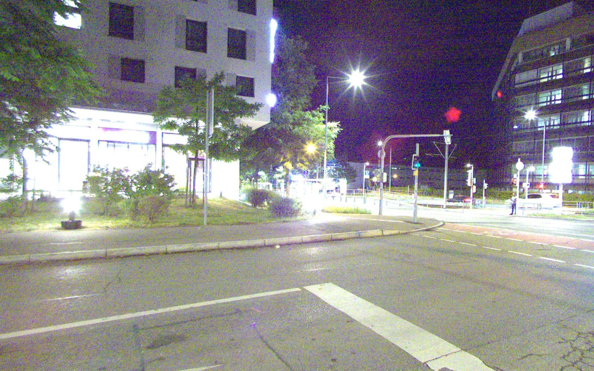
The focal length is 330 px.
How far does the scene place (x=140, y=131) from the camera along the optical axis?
19.4 meters

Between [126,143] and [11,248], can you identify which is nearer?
[11,248]

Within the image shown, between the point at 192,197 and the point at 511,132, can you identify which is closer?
the point at 192,197

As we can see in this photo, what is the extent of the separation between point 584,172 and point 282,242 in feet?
192

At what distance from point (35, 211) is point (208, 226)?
17.9ft

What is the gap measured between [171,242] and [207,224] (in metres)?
2.30

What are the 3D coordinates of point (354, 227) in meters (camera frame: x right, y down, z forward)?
(1.76, 1.23, 10.21)

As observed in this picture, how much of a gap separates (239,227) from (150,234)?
227 cm

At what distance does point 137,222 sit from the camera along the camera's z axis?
918 cm

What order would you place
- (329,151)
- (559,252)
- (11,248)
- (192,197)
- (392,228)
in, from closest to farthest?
(11,248) < (559,252) < (392,228) < (192,197) < (329,151)

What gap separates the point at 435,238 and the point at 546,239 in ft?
11.3

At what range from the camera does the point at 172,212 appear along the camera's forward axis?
11753 mm

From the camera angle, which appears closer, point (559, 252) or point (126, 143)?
point (559, 252)

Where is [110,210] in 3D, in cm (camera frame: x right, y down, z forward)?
(-603, 79, 1101)

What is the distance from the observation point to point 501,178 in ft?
217

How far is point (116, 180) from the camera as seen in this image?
11139mm

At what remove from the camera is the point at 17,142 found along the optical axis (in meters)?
8.85

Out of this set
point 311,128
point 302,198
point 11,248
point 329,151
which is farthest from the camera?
point 329,151

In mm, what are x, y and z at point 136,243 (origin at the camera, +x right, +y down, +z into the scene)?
(-3276, 1133, 6908)

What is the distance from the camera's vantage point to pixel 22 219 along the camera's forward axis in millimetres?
8774

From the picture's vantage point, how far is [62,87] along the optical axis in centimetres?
859

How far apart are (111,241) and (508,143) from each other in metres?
66.5

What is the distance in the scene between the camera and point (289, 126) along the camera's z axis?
29817mm
